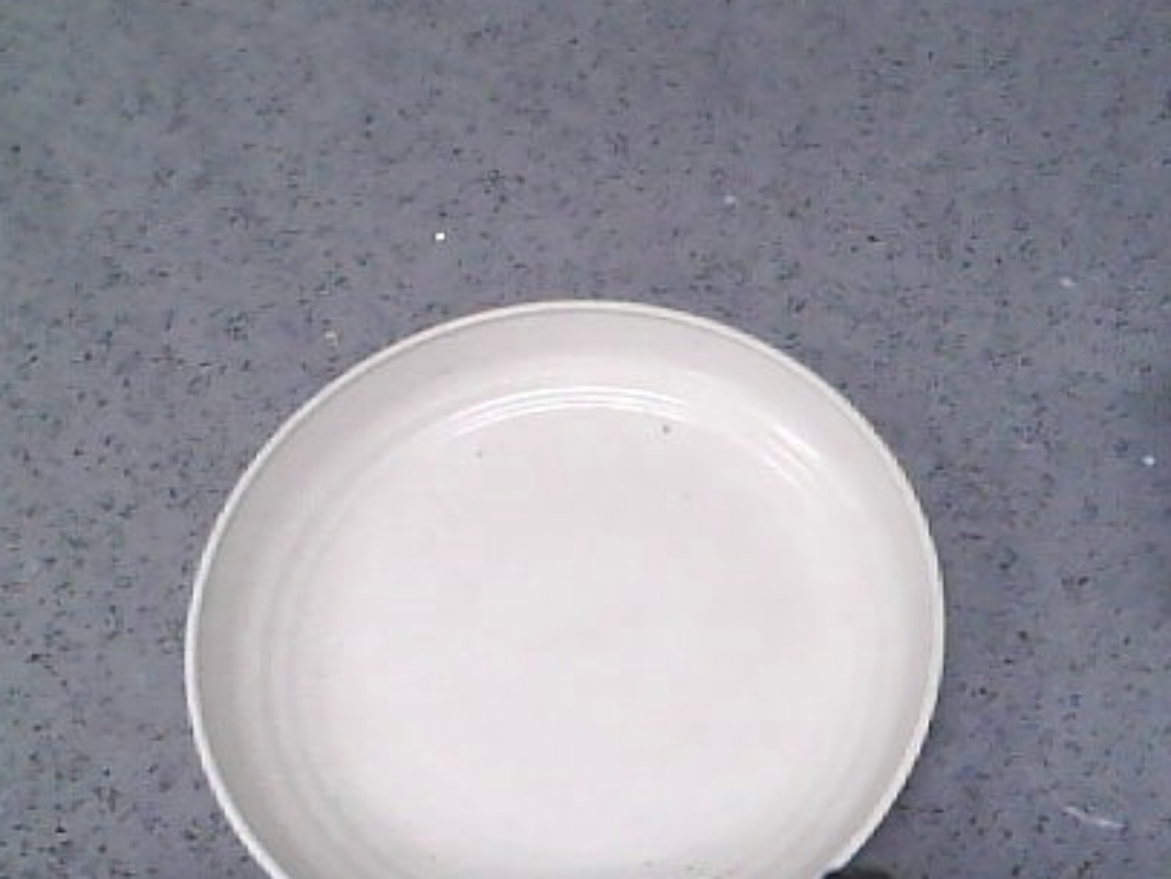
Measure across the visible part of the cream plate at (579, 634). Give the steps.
Real size ~ 19.3 cm
Edges: (202, 760), (925, 519)
Apparent size = sqrt((925 - 202)**2 + (760 - 519)**2) = 762 px
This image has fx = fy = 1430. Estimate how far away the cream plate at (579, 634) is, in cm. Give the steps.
Depth = focal length * real size / apparent size = 1430 * 19.3 / 762 = 36.2 cm
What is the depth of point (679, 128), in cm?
47.8
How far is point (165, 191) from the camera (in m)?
0.460
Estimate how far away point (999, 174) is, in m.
0.475
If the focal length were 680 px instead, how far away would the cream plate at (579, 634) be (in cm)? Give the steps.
Depth = focal length * real size / apparent size = 680 * 19.3 / 762 = 17.2 cm
